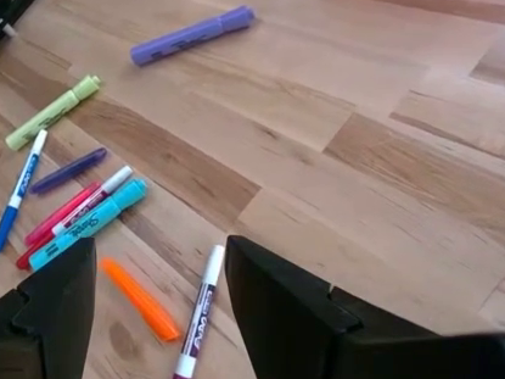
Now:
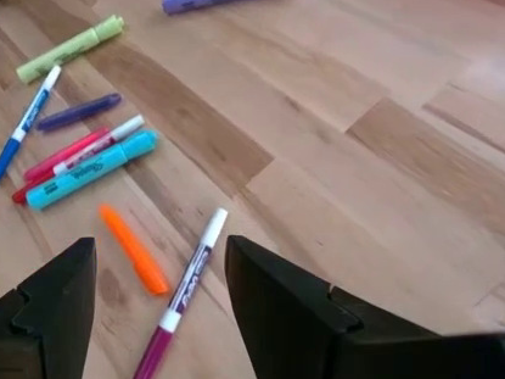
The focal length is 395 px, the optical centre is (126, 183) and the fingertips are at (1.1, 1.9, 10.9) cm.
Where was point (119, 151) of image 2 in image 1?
[112, 203]
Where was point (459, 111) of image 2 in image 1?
[425, 116]
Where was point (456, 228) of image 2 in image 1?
[446, 229]
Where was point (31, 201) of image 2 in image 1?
[34, 265]
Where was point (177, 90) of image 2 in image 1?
[158, 136]
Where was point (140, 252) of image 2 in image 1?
[146, 300]
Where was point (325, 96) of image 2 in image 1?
[298, 120]
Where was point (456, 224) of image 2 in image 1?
[445, 226]
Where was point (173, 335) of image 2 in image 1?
out of view
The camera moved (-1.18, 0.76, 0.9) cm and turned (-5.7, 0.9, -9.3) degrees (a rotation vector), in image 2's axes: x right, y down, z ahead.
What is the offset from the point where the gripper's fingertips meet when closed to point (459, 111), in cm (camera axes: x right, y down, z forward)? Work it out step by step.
In image 1: (425, 116)
Lens distortion: small
Without the rotation = (425, 116) rotated by (5.7, -0.9, 9.3) degrees = (430, 125)
Parallax in x = 430 − 459 = -29 px
Pixels from centre = 430 − 126 = 304 px
Depth = (focal length × move right − pixels from centre × move ahead) / parallax = (395 × (-1.18) − 304 × 0.9) / (-29) = (-466.1 − 273.6) / (-29) = -739.7 / (-29) = 25.5 cm
Right of the camera ≈ 21.8 cm
Down from the camera ≈ -4.7 cm
From the fingertips = (right, down, depth) − fingertips = (21.8, -4.7, 25.5) − (1.1, 1.9, 10.9) = (20.7, -6.6, 14.6) cm
Would closing now pinch that exact spot? no
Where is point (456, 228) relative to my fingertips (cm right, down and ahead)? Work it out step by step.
In image 1: (446, 229)
Lens distortion: small
Without the rotation = (446, 229) rotated by (5.7, -0.9, 9.3) degrees = (424, 239)
Parallax in x = 424 − 456 = -32 px
Pixels from centre = 424 − 126 = 298 px
Depth = (focal length × move right − pixels from centre × move ahead) / parallax = (395 × (-1.18) − 298 × 0.9) / (-32) = (-466.1 − 268.2) / (-32) = -734.3 / (-32) = 22.9 cm
Right of the camera ≈ 19.4 cm
Down from the camera ≈ 2.6 cm
From the fingertips = (right, down, depth) − fingertips = (19.4, 2.6, 22.9) − (1.1, 1.9, 10.9) = (18.3, 0.7, 12.0) cm
Would closing now pinch that exact spot? no
